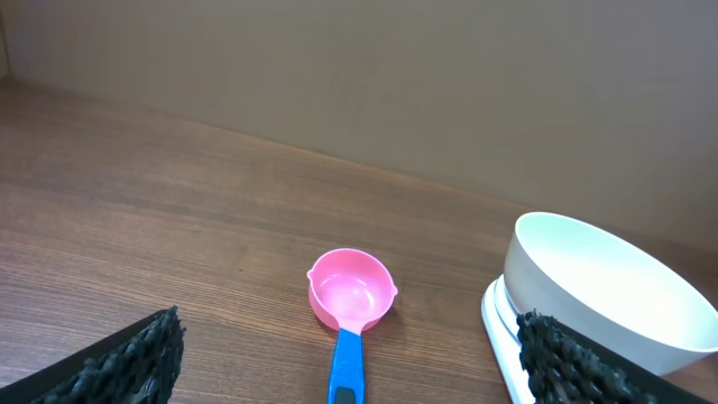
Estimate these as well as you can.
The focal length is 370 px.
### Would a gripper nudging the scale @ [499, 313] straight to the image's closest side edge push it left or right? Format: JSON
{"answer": "right"}

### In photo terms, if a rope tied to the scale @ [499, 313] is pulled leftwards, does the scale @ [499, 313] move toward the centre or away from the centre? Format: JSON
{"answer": "toward the centre"}

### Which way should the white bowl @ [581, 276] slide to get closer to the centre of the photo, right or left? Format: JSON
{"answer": "left"}

